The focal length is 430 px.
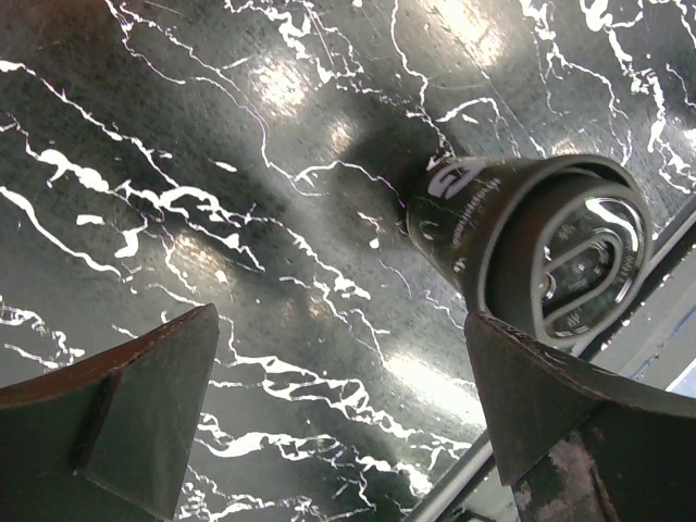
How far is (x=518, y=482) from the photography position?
10.5cm

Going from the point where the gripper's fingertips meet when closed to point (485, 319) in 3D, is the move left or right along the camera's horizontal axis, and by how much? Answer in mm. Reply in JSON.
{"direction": "right", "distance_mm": 45}

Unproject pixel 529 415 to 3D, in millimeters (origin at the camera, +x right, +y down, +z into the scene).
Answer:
(42, 36, 99)

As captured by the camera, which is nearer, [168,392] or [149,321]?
[168,392]

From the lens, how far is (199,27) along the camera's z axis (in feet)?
0.615

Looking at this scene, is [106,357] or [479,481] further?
[479,481]

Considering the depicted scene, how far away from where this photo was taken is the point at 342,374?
0.284 meters

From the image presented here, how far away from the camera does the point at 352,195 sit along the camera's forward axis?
9.45 inches

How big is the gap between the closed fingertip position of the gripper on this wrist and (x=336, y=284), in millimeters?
109

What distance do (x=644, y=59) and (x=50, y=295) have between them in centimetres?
37.5

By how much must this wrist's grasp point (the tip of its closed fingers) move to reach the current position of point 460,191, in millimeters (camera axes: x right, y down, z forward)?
(52, -52, 43)

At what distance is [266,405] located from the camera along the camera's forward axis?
27.4 centimetres

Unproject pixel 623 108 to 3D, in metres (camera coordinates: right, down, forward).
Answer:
(0.183, -0.105, 0.279)

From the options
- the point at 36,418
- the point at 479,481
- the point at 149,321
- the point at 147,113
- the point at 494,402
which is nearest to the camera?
the point at 36,418

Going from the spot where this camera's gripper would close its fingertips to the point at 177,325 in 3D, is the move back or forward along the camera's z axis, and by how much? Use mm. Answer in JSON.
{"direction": "back", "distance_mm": 32}

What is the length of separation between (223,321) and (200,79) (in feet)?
0.418

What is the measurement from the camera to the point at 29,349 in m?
0.214

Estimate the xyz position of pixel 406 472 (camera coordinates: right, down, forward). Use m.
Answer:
(0.046, 0.169, 0.342)

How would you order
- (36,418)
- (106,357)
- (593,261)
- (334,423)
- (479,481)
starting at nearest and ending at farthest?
(36,418)
(106,357)
(593,261)
(334,423)
(479,481)

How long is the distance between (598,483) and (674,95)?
0.322 meters

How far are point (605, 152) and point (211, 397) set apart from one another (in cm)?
30.6

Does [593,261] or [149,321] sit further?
[149,321]

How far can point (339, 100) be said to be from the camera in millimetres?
219

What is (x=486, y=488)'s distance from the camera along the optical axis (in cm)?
38.3

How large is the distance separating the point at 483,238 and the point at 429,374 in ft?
0.567

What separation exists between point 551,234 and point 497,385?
0.208 feet

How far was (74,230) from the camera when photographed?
201 mm
